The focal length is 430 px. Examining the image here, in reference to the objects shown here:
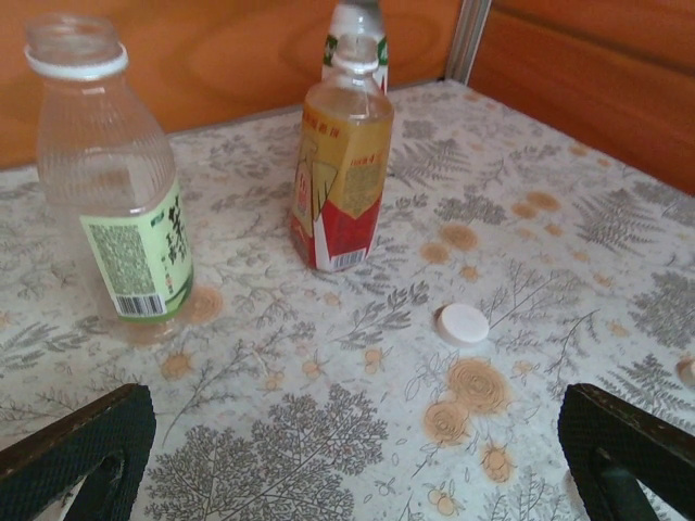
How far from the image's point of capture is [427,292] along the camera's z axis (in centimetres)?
36.9

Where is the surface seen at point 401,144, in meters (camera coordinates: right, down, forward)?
(0.071, -0.153, 0.568)

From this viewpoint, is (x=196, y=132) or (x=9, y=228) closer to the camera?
(x=9, y=228)

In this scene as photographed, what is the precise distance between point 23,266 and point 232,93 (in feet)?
1.16

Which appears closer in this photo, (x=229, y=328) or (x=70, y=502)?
(x=70, y=502)

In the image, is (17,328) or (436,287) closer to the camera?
(17,328)

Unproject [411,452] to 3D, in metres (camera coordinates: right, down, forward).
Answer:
(0.039, 0.121, 0.264)

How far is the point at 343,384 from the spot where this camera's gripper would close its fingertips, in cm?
20.6

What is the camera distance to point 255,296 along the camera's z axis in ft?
1.13

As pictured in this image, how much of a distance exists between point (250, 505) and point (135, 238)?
16.0 centimetres

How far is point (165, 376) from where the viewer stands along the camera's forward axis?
0.929 ft

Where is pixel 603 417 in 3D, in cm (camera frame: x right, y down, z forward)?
(4.8, 2.9, 7.8)

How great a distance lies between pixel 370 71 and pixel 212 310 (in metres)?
0.21

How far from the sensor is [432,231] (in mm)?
435

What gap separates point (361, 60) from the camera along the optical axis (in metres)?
0.28

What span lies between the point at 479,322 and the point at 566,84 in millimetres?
527

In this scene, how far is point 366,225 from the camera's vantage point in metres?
0.35

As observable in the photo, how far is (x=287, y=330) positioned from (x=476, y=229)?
0.768 feet

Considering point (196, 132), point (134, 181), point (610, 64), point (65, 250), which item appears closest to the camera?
point (134, 181)

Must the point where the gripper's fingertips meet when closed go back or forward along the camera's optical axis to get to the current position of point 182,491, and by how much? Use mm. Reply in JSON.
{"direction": "forward", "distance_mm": 138}

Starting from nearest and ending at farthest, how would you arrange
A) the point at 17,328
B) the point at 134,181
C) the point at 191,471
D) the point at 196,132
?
the point at 134,181, the point at 191,471, the point at 17,328, the point at 196,132

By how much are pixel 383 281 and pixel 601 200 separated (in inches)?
13.01

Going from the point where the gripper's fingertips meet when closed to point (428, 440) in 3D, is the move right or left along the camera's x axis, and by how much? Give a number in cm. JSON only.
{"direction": "right", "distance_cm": 5.0}

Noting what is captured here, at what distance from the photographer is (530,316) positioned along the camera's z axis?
0.36m

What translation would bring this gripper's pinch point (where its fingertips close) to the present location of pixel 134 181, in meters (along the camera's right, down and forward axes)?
(-0.113, -0.073, 0.124)

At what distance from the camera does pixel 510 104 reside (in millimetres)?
759

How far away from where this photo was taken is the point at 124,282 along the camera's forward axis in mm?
251
